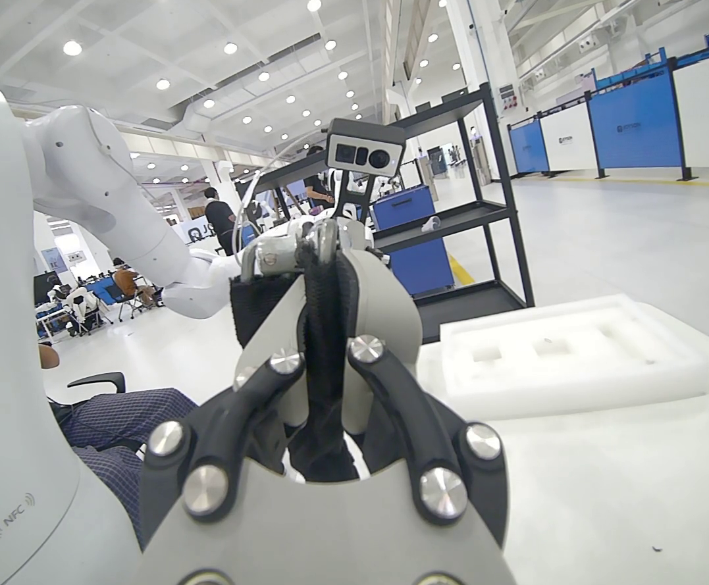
Operator: Point to a white foam tray.
Robot: [586, 372]
